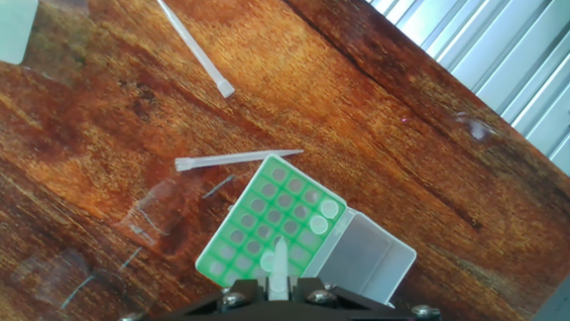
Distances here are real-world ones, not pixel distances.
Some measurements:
> distance from pixel x=462, y=44 to pixel x=39, y=205?
21.0 in.
> For this image, determine the depth of pixel x=255, y=132.
21.3 in.
> From the camera, how far is pixel x=166, y=151?
21.1 in.
